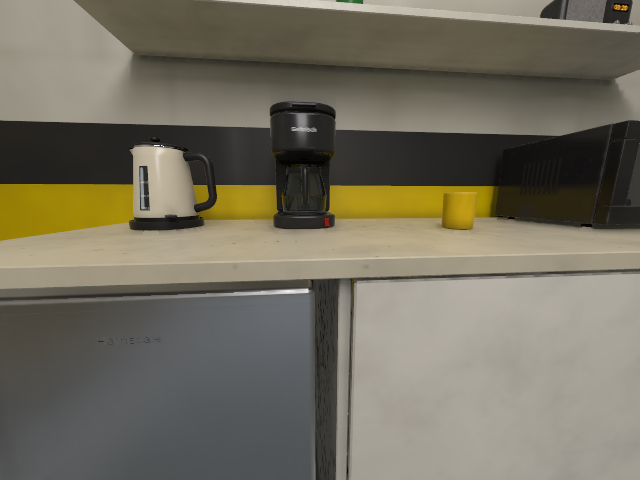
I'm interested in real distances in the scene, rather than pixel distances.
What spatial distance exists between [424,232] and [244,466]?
584mm

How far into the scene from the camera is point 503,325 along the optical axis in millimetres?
370

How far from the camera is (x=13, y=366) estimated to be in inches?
13.26

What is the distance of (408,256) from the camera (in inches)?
13.17

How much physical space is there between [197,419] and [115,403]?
125 millimetres

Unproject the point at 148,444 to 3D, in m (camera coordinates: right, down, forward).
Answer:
(-0.278, 0.332, 0.379)

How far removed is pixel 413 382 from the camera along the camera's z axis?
1.224ft

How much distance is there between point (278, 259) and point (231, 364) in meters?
0.20

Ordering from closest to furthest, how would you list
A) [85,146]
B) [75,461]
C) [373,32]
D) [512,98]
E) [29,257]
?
[29,257] → [75,461] → [373,32] → [85,146] → [512,98]

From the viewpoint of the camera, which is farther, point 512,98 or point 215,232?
point 512,98

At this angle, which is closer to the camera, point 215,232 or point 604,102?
point 215,232

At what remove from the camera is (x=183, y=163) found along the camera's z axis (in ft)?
2.08

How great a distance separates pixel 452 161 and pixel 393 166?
0.25m

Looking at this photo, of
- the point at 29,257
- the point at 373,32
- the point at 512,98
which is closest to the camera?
the point at 29,257

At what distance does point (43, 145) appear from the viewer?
2.624 feet

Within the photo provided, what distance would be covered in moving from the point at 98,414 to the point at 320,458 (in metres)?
0.68

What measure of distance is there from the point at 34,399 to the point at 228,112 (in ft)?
2.80

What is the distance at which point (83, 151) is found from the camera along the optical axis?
0.81 meters

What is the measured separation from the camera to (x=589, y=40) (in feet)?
2.32

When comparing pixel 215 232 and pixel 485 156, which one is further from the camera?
pixel 485 156

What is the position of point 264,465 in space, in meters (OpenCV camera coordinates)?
(-0.097, 0.393, 0.408)

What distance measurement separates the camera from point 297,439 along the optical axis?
40.5cm

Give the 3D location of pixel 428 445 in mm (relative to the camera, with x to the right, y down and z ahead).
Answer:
(185, 350, 399)
